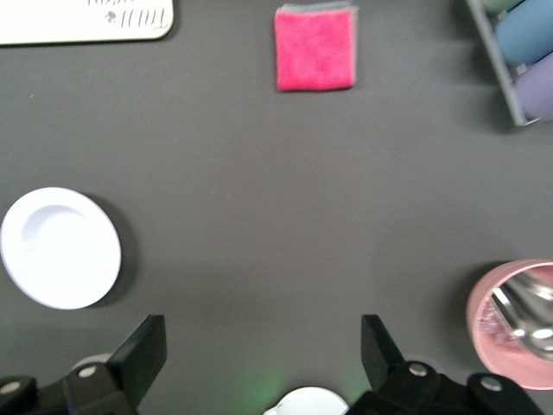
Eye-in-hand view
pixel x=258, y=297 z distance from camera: 602 mm.
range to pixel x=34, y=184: 607 mm.
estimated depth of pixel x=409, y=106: 526 mm.
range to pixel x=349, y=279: 582 mm.
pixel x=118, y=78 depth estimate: 559 mm.
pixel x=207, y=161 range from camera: 569 mm.
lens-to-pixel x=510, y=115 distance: 516 mm.
